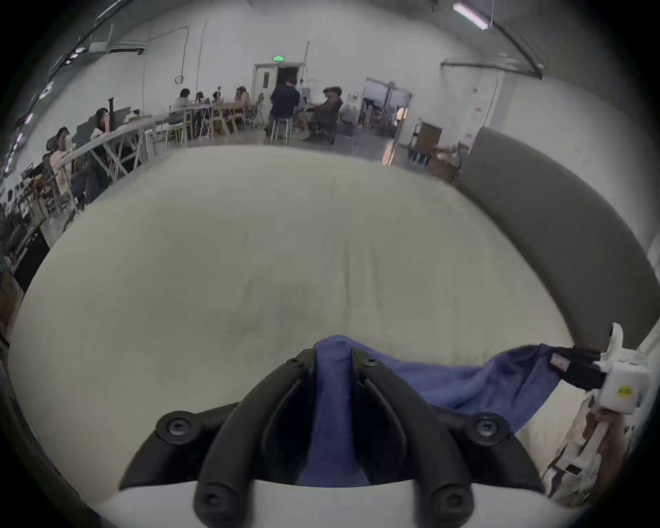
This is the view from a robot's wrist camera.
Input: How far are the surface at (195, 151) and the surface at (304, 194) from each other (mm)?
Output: Roughly 857mm.
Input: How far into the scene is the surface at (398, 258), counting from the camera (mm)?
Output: Roughly 433mm.
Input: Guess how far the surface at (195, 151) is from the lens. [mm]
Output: Roughly 821mm.
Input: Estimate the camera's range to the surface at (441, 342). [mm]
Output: Roughly 292mm.
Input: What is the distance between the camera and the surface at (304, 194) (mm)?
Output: Roughly 570mm.
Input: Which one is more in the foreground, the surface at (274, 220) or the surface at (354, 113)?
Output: The surface at (274, 220).
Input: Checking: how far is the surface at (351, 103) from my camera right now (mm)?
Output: Roughly 4924mm.
